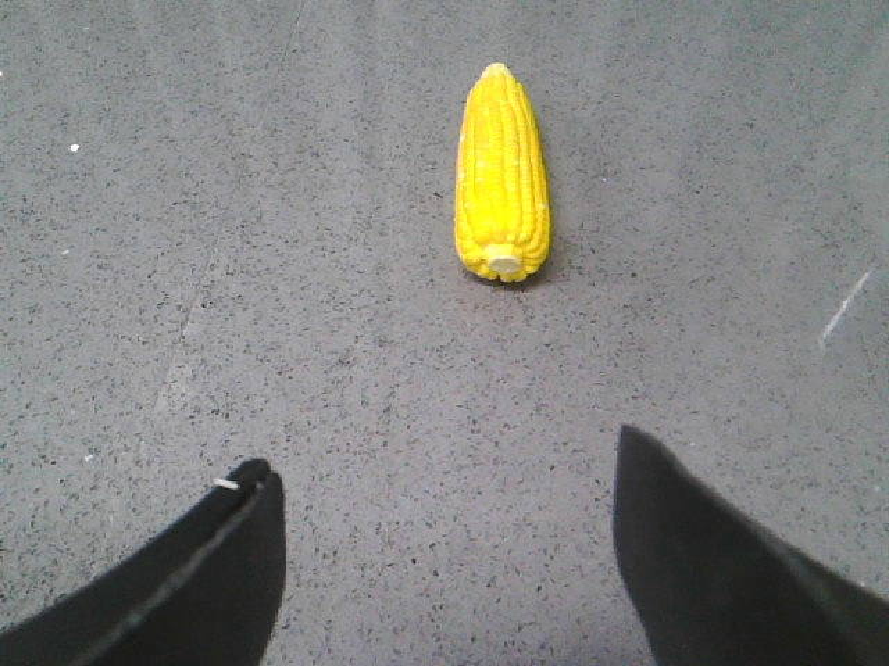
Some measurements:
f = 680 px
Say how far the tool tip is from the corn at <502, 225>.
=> 0.244 m
